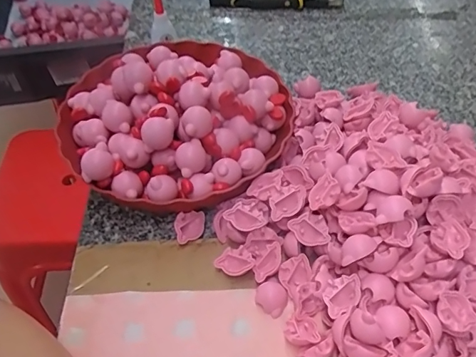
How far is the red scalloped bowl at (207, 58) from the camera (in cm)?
46.7
